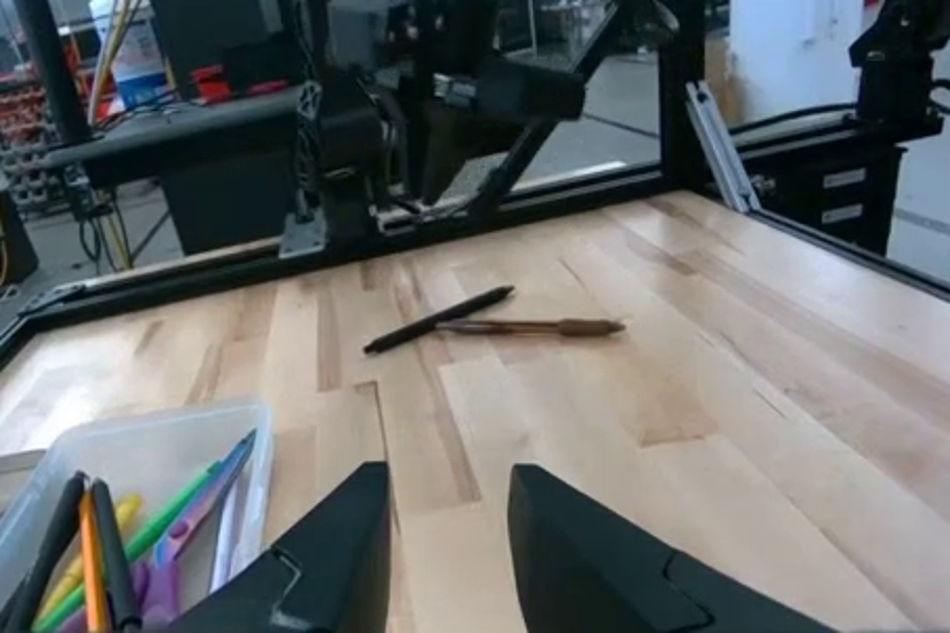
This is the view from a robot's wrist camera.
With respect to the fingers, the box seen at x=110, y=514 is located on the left.
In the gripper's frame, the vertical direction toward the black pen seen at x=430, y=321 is down.
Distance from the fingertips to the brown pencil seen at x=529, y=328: 16.4 in.
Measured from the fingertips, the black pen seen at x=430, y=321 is 17.6 in away.
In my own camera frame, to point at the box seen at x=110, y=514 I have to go down.
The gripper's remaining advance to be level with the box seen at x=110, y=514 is 8.5 in.
